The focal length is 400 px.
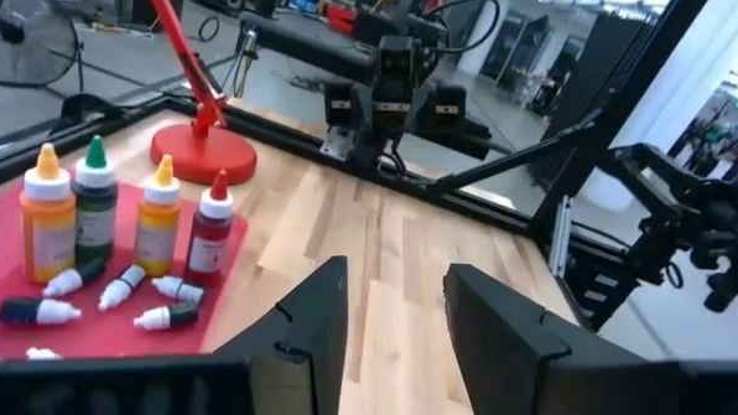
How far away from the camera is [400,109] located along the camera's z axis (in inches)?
20.88

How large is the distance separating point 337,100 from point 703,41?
10.006 feet

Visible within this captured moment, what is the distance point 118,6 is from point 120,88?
1199 mm

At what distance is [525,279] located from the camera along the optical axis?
0.631 meters

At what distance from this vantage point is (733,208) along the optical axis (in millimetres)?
646

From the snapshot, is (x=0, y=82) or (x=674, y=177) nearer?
(x=674, y=177)

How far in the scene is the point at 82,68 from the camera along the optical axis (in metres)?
2.517

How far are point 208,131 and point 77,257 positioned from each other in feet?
1.024

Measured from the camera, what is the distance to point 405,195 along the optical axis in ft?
2.430

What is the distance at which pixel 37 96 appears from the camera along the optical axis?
6.955 ft

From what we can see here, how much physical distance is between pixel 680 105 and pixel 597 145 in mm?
2680

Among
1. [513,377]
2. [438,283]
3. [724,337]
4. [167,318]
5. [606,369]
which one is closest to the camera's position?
[606,369]

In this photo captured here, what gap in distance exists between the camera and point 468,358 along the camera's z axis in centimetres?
9.0

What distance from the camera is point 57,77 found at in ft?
7.269

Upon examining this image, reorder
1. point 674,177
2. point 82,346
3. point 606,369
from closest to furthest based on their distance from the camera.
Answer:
point 606,369 < point 82,346 < point 674,177

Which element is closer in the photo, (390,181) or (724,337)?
(390,181)

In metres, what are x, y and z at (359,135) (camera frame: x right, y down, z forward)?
(-0.017, -0.128, 0.713)

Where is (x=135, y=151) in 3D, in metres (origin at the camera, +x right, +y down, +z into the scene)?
(-0.316, -0.075, 0.535)

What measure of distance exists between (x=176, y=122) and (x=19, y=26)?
2.148 meters

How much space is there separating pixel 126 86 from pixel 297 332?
3082mm

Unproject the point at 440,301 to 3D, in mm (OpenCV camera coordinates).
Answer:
(88, 117, 502)

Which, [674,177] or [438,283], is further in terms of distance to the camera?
[674,177]

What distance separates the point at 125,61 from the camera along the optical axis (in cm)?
287.9
